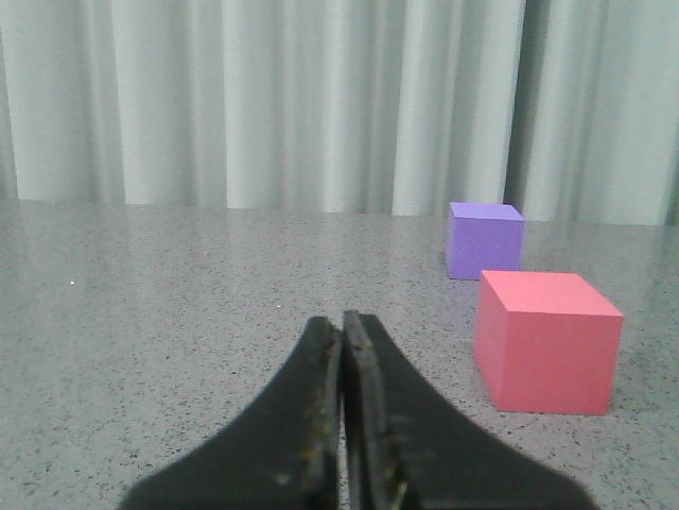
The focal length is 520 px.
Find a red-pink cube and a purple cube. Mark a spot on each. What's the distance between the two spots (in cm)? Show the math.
Red-pink cube: pixel (547, 329), depth ~ 27.5 cm
Purple cube: pixel (484, 231), depth ~ 46.6 cm
Gap in the image plane ~ 5.6 cm
Depth gap = 46.6 - 27.5 = 19.1 cm
Distance = sqrt(gap in the image plane**2 + depth gap**2) = sqrt(5.6**2 + 19.1**2) = 19.9 cm
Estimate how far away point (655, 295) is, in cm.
45.4
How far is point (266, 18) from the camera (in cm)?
67.5
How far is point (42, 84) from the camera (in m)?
0.703
